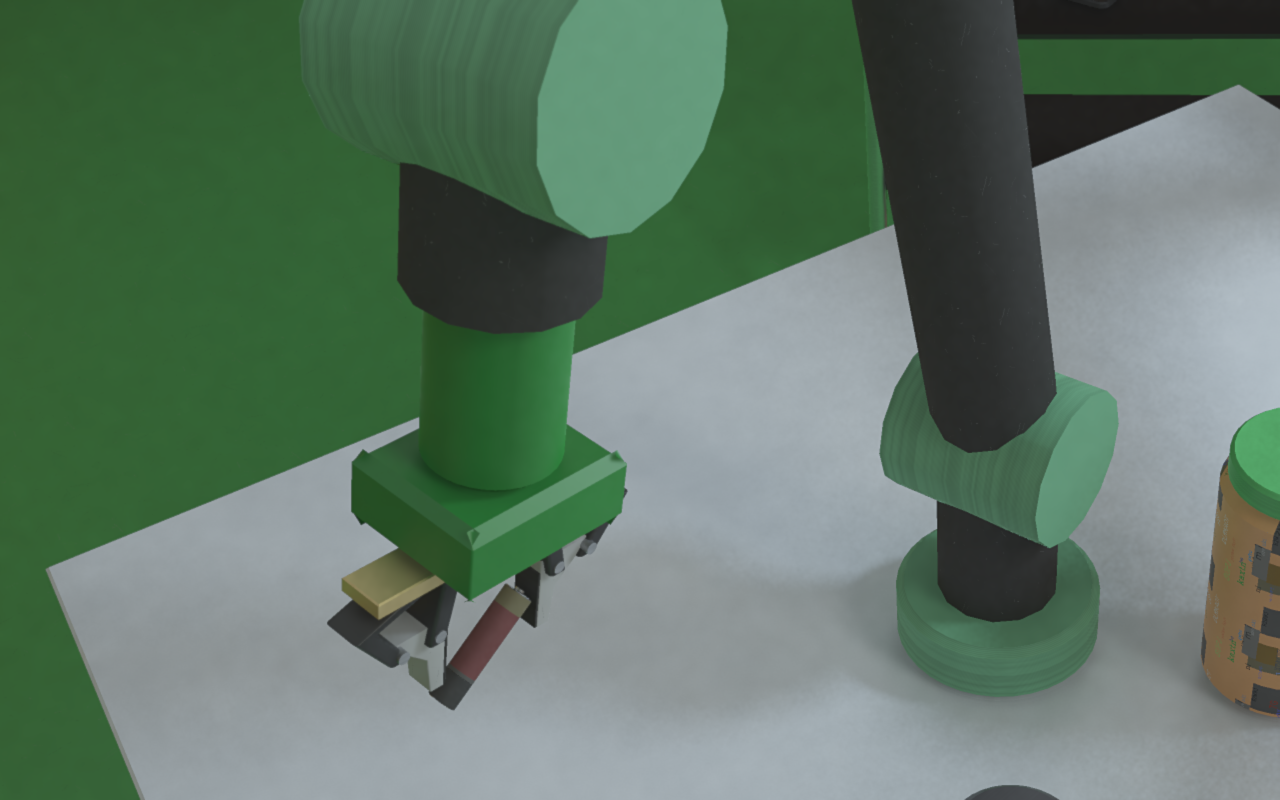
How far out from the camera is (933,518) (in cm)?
107.6

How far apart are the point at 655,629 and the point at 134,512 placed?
168.6cm

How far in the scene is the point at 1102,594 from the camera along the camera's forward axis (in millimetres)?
1019

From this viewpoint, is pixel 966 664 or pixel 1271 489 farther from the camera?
pixel 966 664

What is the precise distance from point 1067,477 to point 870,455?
0.233 m

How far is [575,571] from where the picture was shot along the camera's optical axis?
1.075 meters

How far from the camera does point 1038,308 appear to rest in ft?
2.749

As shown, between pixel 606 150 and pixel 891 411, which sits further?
pixel 891 411

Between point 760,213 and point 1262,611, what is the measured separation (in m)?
2.091

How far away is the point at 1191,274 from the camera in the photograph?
3.996 ft

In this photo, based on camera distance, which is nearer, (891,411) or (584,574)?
(891,411)

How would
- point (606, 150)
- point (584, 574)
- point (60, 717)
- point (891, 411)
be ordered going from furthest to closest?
point (60, 717) > point (584, 574) > point (891, 411) > point (606, 150)

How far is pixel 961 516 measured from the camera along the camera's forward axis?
93.1 centimetres

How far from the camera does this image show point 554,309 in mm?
539

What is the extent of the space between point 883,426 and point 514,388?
393 millimetres

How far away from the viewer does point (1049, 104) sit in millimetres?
2360

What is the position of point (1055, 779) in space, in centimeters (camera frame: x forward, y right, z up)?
(93.1, 19.8, -18.0)

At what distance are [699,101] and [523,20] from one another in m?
0.068

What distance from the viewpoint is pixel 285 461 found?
2.627 m

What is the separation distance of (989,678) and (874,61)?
0.357 metres

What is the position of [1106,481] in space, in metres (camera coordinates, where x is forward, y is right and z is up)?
(1.084, 0.258, -0.045)

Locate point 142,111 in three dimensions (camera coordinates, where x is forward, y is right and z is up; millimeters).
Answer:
(3393, -861, 500)

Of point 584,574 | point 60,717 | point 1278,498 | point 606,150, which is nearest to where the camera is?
point 606,150
